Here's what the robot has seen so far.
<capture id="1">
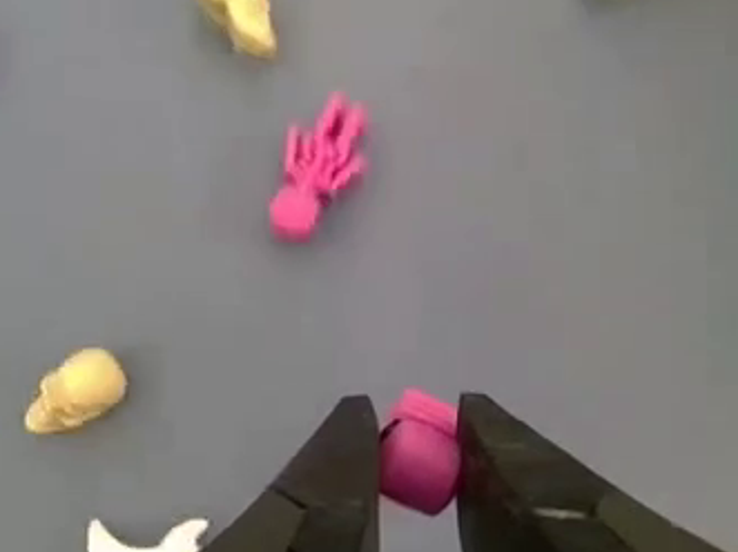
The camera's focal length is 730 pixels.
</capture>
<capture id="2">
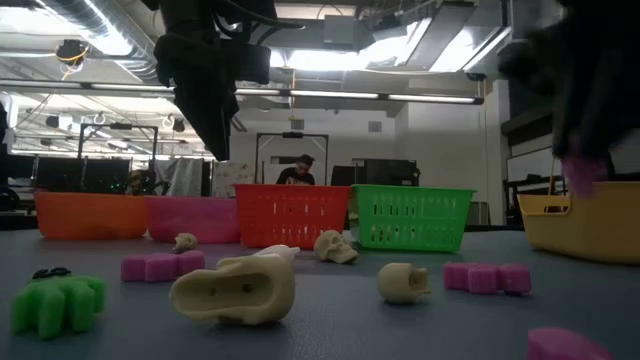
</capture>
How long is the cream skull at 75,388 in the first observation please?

2.5 centimetres

